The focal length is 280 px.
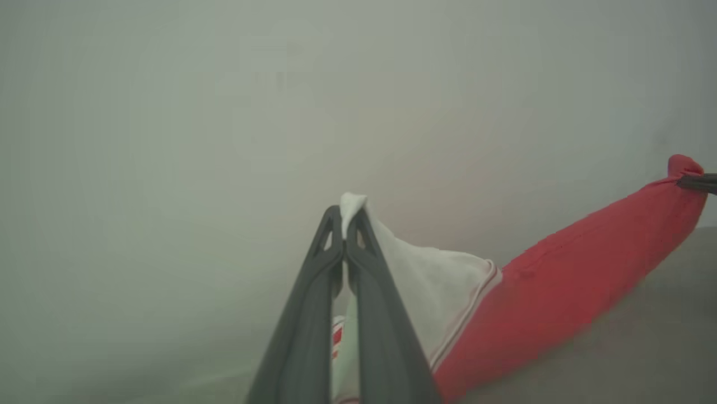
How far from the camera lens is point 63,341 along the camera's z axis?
1.170 feet

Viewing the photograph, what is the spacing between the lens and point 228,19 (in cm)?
28.2

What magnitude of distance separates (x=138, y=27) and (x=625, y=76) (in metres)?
0.656

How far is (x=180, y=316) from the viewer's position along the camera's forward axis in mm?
377

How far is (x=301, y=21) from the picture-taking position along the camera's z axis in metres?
0.296

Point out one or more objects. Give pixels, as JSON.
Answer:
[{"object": "white sleeve", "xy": [432, 281]}]

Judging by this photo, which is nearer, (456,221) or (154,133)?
(154,133)

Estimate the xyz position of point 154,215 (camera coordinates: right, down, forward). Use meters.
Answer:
(-0.246, 0.029, 0.328)

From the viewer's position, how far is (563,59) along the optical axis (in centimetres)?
37.6

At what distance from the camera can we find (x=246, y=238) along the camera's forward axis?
0.360 m

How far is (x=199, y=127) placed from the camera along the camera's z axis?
1.008 ft

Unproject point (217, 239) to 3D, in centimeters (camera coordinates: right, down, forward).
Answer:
(-18.1, 6.1, 35.3)

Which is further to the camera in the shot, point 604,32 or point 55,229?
point 604,32

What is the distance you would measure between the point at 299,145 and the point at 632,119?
0.543 metres

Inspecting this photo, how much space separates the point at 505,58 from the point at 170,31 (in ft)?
1.301

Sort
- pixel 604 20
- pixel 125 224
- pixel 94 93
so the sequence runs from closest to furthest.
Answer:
1. pixel 94 93
2. pixel 125 224
3. pixel 604 20

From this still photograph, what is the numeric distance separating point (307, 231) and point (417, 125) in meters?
0.203

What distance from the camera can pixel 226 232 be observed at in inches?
13.87
